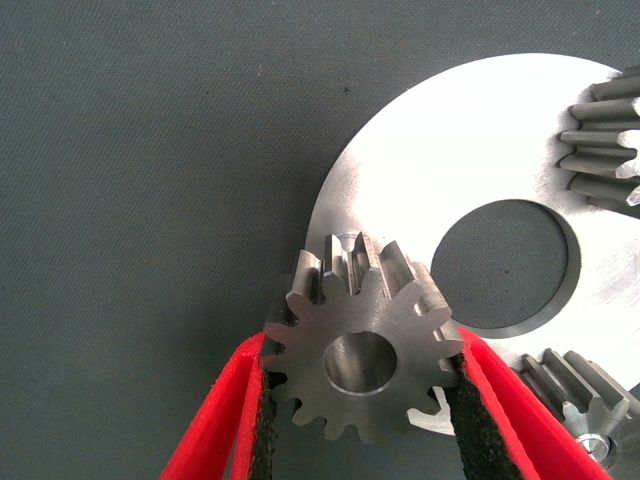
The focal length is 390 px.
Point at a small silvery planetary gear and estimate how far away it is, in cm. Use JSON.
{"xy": [361, 327], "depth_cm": 7.6}
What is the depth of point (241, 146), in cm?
12.9
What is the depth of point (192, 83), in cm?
12.4
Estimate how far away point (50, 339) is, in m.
0.152
